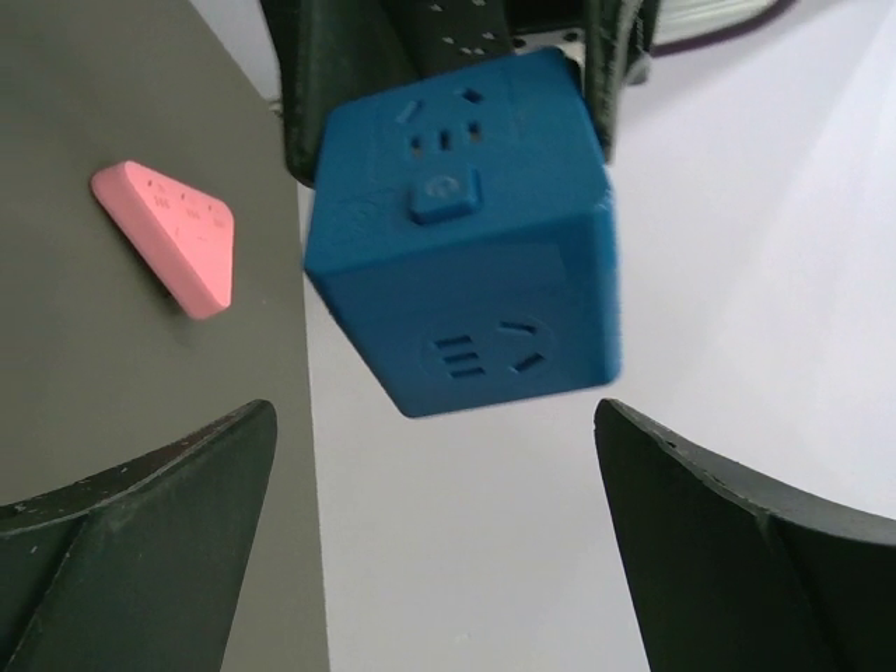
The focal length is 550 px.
If this photo were flipped top-to-bottom, would the pink socket block near (x=175, y=224) appear to the left or right of the blue adapter?
Answer:
Left
If we cropped this photo down to only its right half, would the pink socket block near (x=175, y=224) still be in it?
Answer:
No
Would the pink socket block near (x=175, y=224) need a longer hook than the blue adapter to pull it in to the camera?
Answer:
Yes
